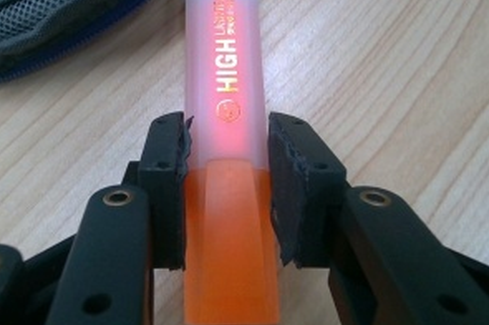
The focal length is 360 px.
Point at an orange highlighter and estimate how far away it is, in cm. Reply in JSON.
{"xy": [231, 295], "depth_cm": 8.0}
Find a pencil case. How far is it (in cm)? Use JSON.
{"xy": [12, 5], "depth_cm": 11.7}
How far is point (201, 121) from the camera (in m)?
0.096
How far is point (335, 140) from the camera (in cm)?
11.6
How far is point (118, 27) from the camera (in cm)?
13.4
